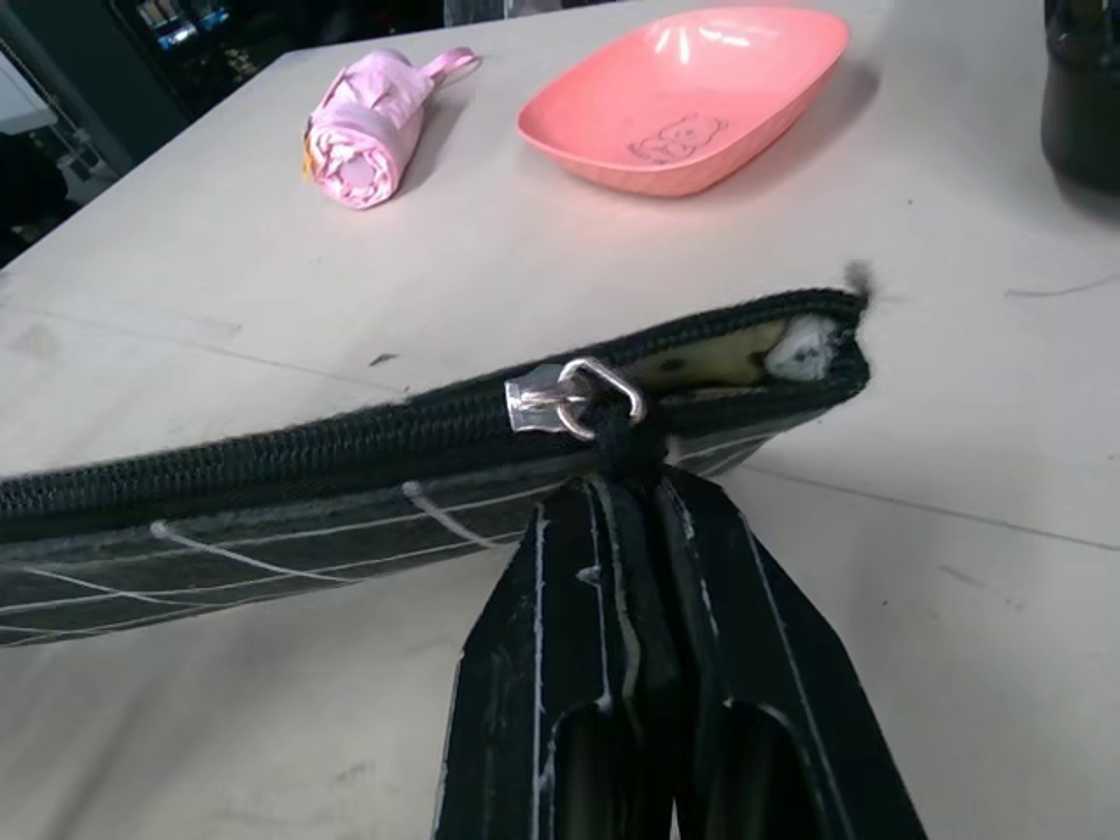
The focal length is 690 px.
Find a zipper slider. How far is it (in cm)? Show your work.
Position in the image: (550, 398)
Endpoints: (508, 415), (638, 389)
Size in the image = √((638 − 508)² + (415 − 389)²) = 133 px
Actual size ≈ 1.6 cm
Distance = focal length × actual size / size in the image = 690 × 1.6 / 133 = 8.3 cm
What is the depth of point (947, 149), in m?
0.274
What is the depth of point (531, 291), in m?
0.298
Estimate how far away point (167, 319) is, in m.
0.394
